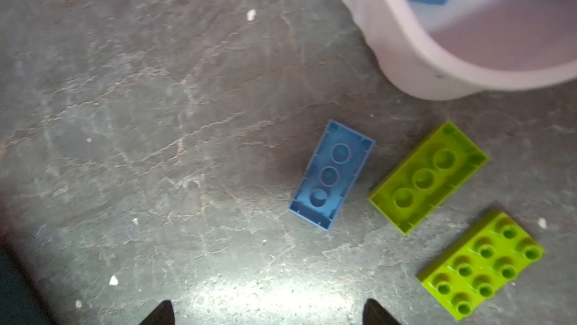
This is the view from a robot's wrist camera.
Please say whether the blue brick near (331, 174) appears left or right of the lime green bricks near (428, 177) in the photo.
left
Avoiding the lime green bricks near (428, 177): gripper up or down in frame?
down
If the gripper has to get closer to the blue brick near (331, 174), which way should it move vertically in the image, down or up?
up
